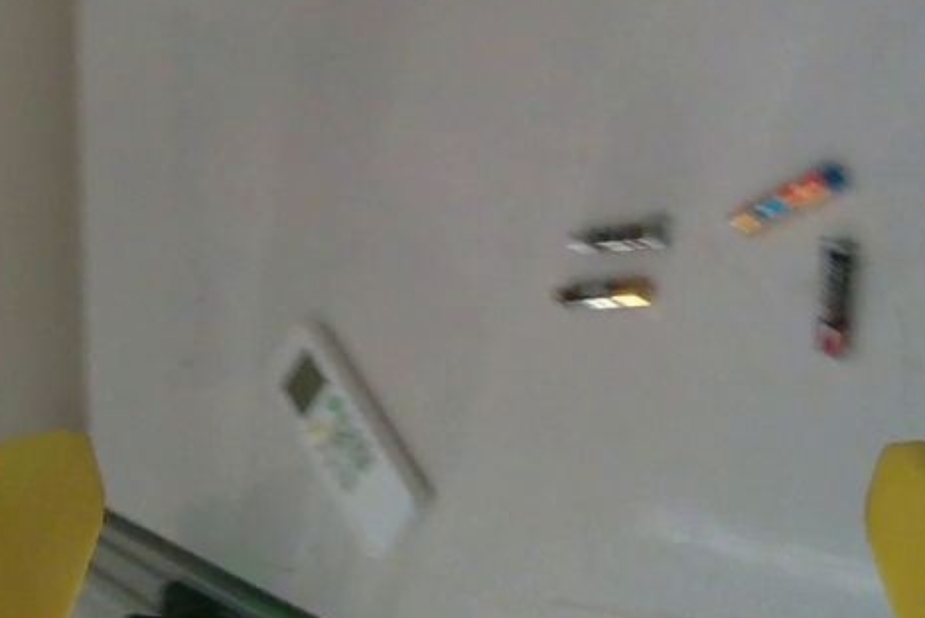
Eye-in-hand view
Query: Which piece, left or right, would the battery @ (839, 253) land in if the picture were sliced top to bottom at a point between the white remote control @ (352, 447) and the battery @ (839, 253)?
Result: Right
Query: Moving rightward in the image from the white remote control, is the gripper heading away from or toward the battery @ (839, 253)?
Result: Toward
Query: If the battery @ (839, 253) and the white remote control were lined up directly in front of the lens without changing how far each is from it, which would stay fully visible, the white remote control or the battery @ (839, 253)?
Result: The battery
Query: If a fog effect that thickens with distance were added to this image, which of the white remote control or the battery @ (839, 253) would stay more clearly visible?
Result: The battery
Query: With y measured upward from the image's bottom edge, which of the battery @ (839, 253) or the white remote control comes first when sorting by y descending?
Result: The battery
